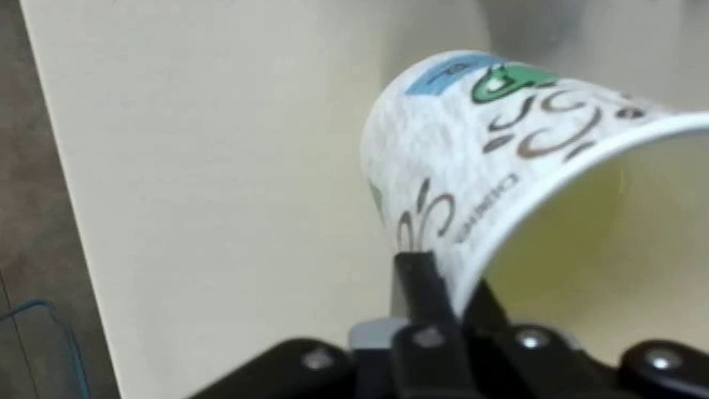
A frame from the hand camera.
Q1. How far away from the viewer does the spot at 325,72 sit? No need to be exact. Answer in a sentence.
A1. The spot at 325,72 is at a depth of 27 cm.

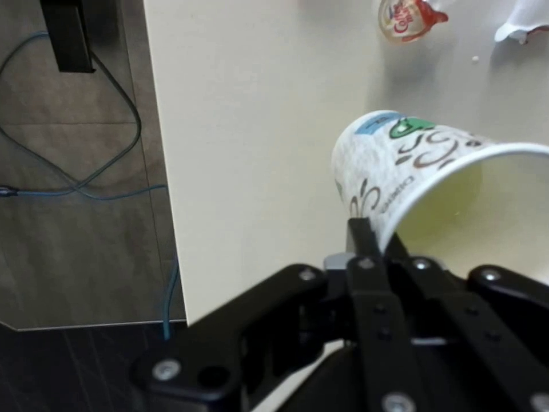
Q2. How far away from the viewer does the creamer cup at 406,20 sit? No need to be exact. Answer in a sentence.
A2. The creamer cup at 406,20 is at a depth of 22 cm.

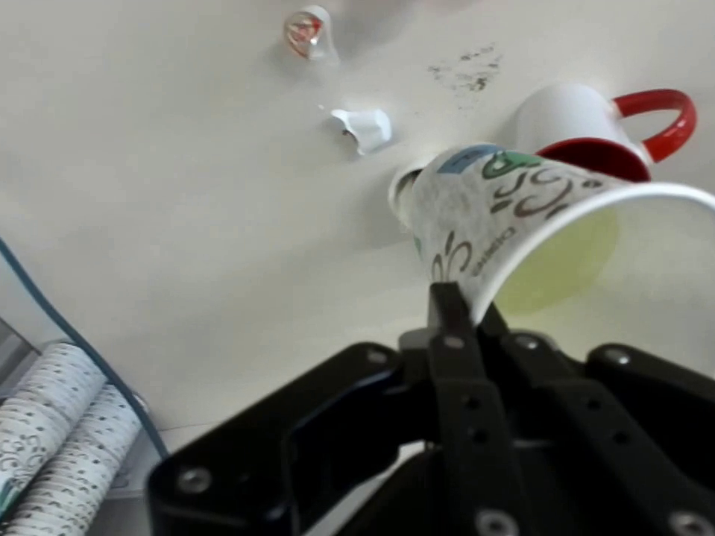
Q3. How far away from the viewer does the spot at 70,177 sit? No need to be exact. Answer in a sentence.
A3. The spot at 70,177 is at a depth of 58 cm.

